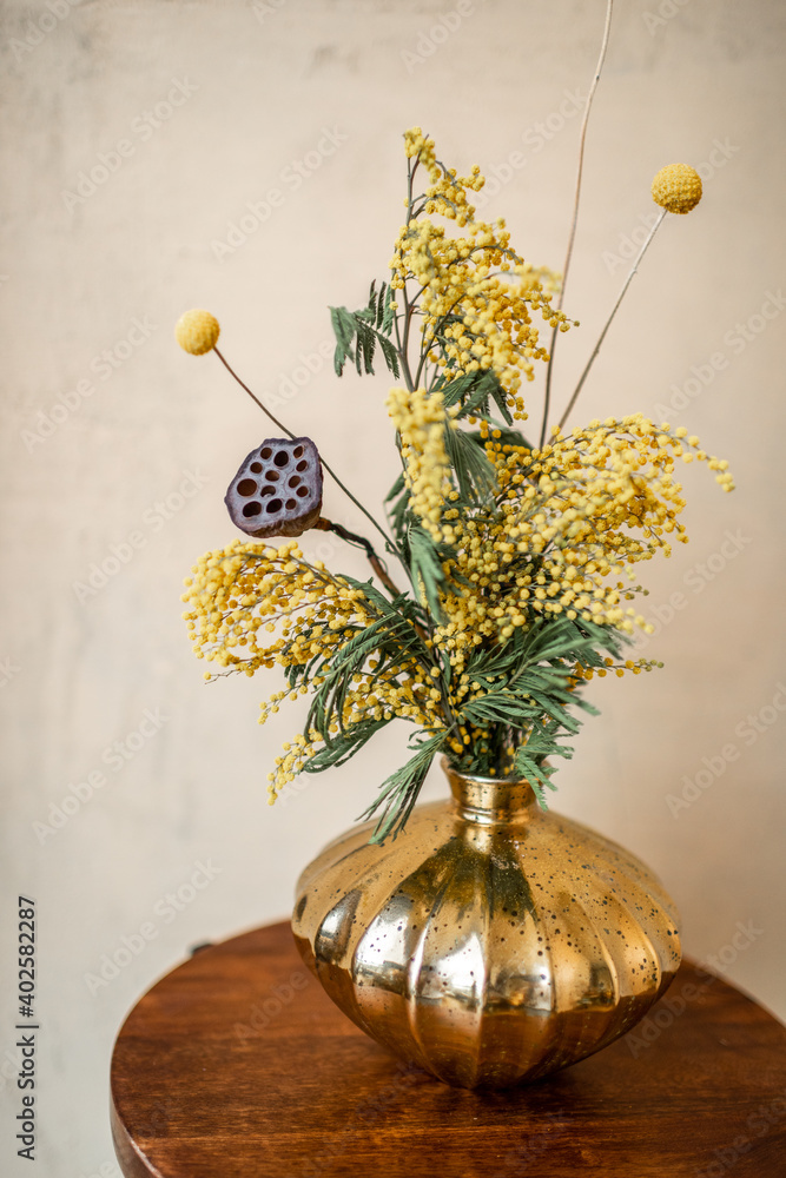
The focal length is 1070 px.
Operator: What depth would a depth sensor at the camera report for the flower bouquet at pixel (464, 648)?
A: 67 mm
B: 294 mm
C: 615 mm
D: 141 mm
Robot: C
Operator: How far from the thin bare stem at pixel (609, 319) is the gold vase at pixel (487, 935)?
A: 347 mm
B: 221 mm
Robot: A
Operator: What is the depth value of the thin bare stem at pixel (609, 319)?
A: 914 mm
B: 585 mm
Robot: B
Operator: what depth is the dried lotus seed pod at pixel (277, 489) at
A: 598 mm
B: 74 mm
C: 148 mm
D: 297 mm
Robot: A
